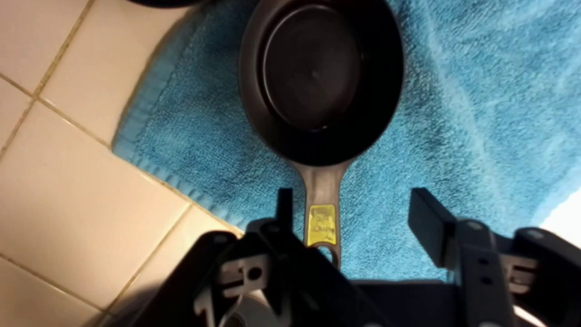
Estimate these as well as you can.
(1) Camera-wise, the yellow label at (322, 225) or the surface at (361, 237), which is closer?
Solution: The nearer one is the yellow label at (322, 225).
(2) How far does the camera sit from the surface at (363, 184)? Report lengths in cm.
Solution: It's roughly 22 cm from the lens.
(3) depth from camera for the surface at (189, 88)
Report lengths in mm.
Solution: 195 mm.
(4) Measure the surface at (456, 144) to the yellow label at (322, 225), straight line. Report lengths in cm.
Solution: About 10 cm apart.
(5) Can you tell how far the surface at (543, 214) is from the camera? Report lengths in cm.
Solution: I'd say 24 cm.
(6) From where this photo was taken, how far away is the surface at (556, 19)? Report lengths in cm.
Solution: That's 19 cm.
